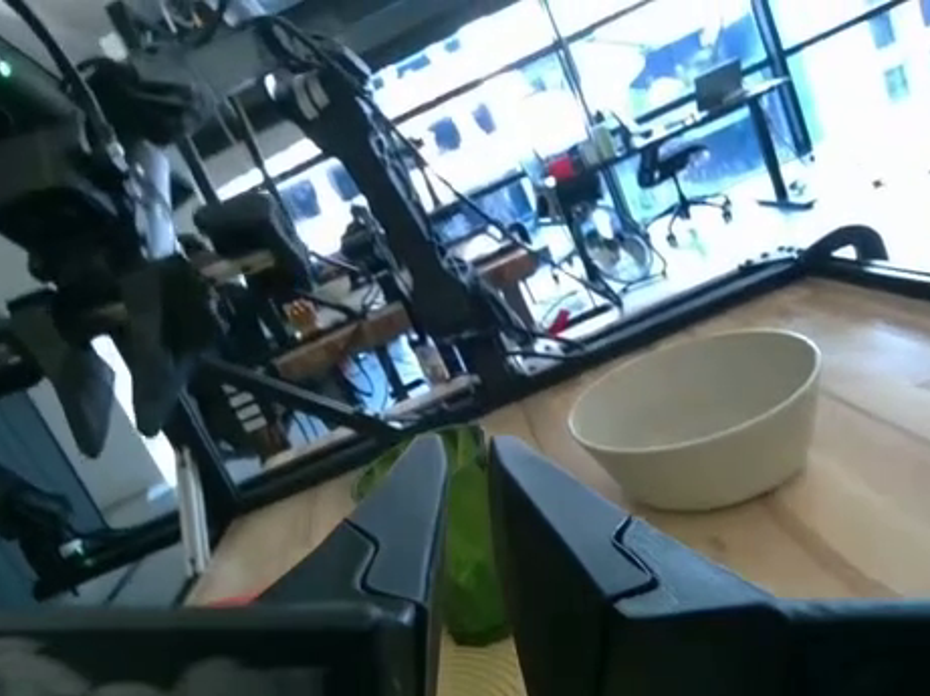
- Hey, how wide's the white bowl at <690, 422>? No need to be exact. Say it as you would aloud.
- Five inches
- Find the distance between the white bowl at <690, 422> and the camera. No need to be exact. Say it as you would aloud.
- Twenty inches
